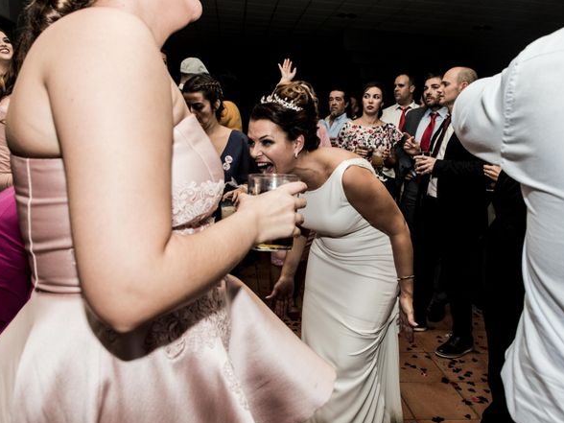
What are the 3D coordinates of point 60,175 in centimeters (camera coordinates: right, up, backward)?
(-31, 5, -65)

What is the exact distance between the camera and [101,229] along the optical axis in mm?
534

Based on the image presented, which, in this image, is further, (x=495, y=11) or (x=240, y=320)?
(x=495, y=11)

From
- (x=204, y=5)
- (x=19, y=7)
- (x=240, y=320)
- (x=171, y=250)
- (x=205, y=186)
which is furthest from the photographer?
(x=204, y=5)

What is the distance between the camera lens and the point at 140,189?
55 cm

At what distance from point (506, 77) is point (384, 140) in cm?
407

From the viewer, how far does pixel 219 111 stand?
357 centimetres

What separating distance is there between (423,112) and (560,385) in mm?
4026

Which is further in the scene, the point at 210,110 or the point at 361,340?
the point at 210,110

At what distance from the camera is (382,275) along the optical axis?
214 centimetres

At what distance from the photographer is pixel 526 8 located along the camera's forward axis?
350 inches

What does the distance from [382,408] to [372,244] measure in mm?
779

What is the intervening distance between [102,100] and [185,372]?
0.44m

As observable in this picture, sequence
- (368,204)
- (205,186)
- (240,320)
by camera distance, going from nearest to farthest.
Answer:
(205,186), (240,320), (368,204)

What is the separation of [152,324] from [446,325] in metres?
3.49

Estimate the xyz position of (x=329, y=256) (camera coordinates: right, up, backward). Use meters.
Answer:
(0.23, -0.22, -2.25)

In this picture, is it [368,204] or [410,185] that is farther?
[410,185]

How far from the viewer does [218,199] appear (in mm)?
795

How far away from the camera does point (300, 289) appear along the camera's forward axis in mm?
4506

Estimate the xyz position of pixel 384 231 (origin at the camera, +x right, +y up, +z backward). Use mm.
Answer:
(453, -89, -2056)

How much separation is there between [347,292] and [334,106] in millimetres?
4892

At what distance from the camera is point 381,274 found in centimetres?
214

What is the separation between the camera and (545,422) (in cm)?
87
